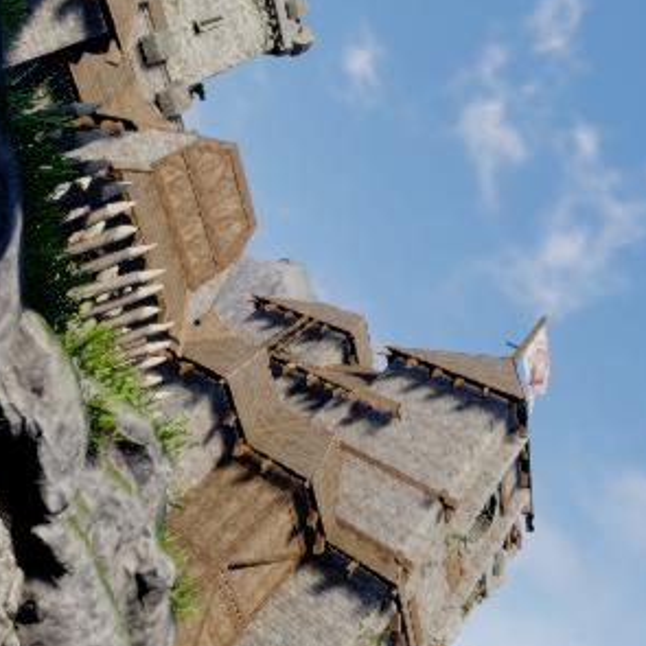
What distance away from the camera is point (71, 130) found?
2063 cm

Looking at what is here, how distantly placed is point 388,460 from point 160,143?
1542 centimetres

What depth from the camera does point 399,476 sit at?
27.9m

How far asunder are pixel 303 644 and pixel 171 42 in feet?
89.6

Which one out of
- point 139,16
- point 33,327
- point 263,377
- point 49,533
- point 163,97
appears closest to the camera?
point 33,327

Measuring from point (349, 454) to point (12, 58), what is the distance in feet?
63.3

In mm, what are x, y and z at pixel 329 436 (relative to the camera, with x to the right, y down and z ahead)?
(303, 4021, 27872)

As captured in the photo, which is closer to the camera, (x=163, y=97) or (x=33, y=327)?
(x=33, y=327)

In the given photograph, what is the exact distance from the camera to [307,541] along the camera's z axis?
2586 centimetres

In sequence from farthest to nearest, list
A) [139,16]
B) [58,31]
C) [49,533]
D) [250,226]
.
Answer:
[139,16] > [250,226] > [58,31] > [49,533]

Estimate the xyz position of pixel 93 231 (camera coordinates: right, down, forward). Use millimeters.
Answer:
(-4255, -1801, 13146)

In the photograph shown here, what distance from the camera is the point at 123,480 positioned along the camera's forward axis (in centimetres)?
1195

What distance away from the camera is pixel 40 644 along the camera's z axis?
1097cm

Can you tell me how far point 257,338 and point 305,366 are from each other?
4030mm

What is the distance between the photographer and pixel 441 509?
26.7 meters

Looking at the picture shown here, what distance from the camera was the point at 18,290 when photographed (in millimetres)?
8437

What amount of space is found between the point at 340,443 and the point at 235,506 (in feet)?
21.5

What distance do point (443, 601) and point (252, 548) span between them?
9050 millimetres

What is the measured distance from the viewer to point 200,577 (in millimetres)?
22545

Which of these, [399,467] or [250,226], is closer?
[250,226]

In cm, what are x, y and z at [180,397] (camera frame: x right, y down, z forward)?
(-468, 221, 2441)

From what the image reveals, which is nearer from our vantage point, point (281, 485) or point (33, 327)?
point (33, 327)

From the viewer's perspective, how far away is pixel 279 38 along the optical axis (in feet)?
154
